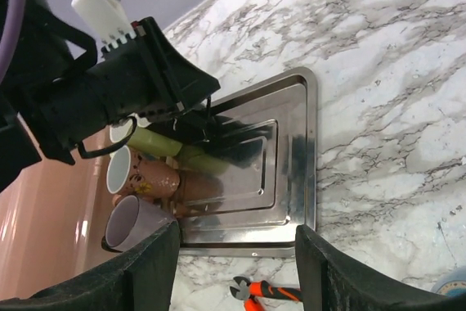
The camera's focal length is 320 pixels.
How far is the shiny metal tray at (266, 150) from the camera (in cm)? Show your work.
Physical size: about 25.4 cm
Opposite edges: (247, 255), (249, 87)
Apparent size = sqrt((249 - 247)^2 + (255 - 87)^2) = 168 px
Depth = focal length * physical size / apparent size = 320 * 25.4 / 168 = 48.4 cm
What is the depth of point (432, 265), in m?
0.295
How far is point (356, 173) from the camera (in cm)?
36.4
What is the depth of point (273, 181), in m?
0.439
